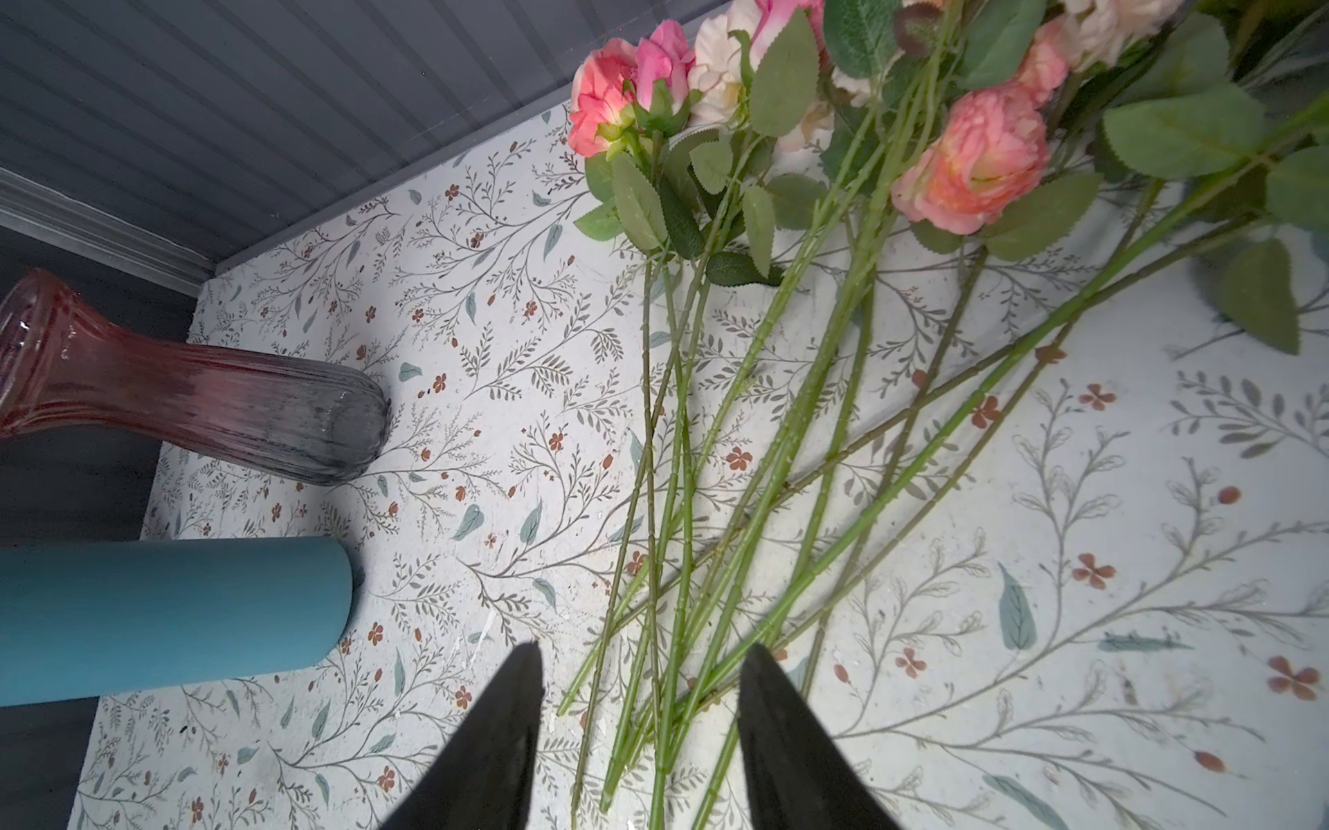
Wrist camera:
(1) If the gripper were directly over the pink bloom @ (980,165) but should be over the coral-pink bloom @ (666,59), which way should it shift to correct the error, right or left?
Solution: left
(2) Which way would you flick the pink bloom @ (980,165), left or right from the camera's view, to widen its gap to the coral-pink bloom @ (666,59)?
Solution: right
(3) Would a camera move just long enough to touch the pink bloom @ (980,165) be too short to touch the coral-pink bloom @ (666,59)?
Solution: yes
